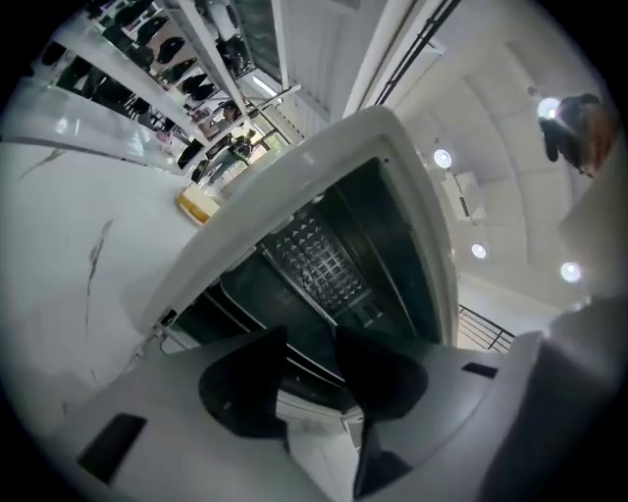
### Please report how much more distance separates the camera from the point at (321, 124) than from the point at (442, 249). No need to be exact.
95 in

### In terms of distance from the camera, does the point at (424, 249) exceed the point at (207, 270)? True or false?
true

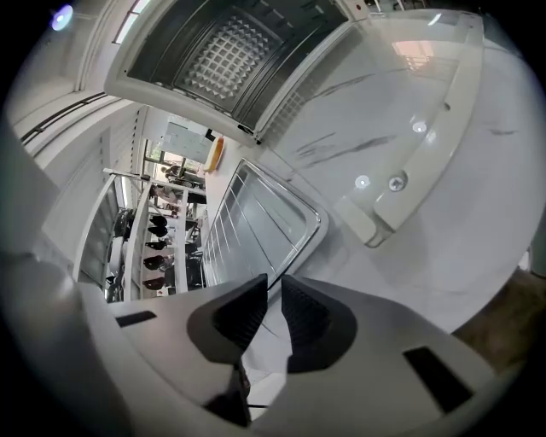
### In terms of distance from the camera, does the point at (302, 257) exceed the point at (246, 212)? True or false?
false

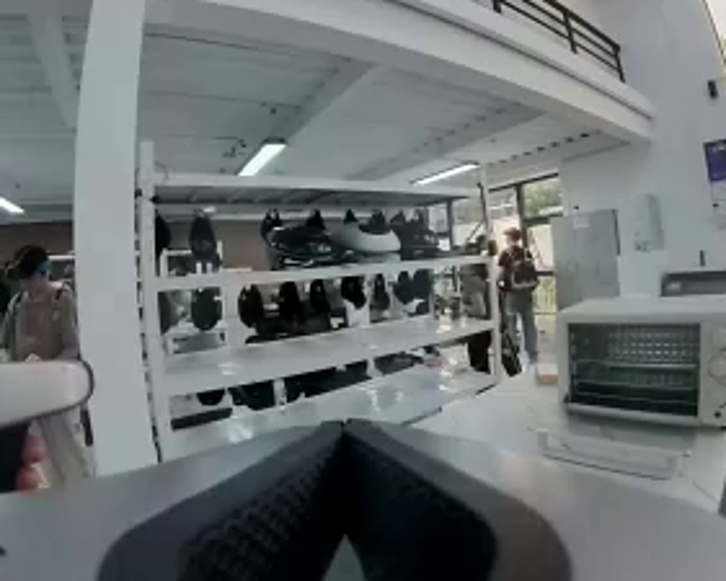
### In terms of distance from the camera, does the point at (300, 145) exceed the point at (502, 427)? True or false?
true

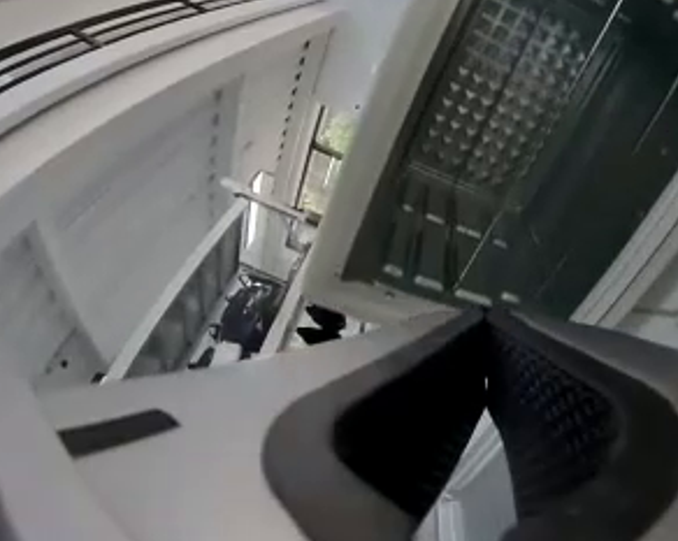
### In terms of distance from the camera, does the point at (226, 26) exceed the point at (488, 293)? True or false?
true

